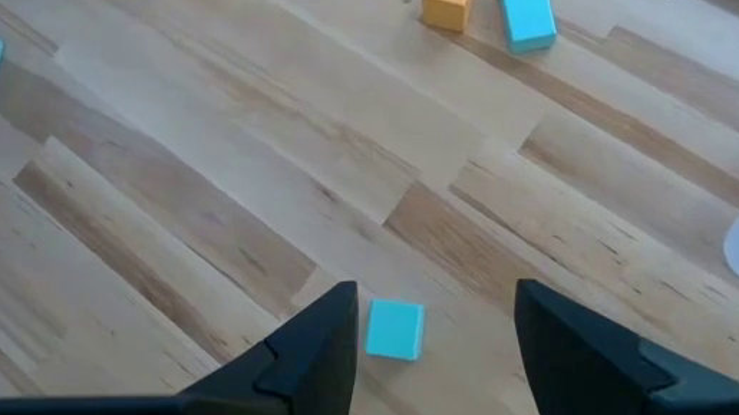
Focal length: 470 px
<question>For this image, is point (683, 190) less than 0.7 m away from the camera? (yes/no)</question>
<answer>yes</answer>
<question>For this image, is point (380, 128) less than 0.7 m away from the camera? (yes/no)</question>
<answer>yes</answer>
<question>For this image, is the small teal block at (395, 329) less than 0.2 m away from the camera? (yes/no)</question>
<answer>no</answer>
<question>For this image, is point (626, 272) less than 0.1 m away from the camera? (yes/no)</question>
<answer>no</answer>
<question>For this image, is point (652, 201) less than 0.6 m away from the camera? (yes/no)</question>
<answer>yes</answer>
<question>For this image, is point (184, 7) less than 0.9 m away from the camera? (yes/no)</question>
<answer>yes</answer>
